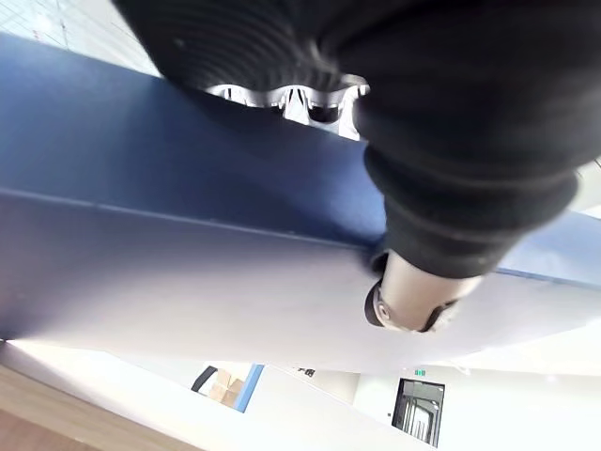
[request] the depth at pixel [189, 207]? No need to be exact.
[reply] approx. 3 inches
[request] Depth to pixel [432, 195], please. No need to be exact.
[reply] approx. 2 inches
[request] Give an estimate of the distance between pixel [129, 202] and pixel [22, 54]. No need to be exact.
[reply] approx. 2 inches
